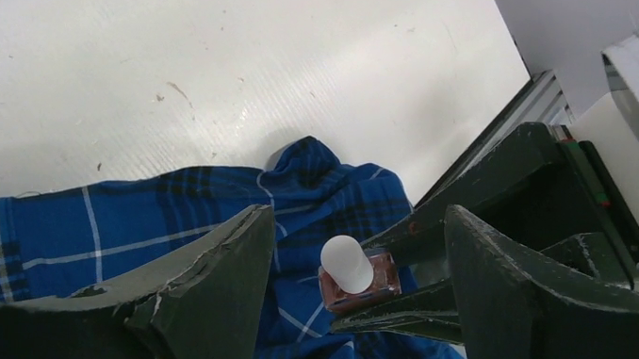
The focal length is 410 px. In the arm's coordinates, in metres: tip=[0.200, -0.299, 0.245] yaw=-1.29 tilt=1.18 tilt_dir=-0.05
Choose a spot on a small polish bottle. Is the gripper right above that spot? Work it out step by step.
Small polish bottle: pixel (358, 276)
Going straight down, the gripper lands at: (188, 228)
Offset right in the image ≈ 0.011 m
Offset up in the image ≈ -0.024 m
Image right, in the arm's axes = (cos(yaw), sin(yaw)) = (cos(-1.29), sin(-1.29)) = (0.277, -0.961)
Image up, in the arm's axes = (-sin(yaw), cos(yaw)) = (0.961, 0.277)
Move = offset right × image right + offset up × image up = 0.011 × (0.277, -0.961) + (-0.024) × (0.961, 0.277) = (-0.020, -0.017) m
Target = tip + move = (0.200, -0.299) + (-0.020, -0.017) = (0.180, -0.316) m
Distance to move = √((-0.020)² + (-0.017)²) = 0.026 m
Lined up (within 0.02 m)? 0.026 ≥ 0.02, so no
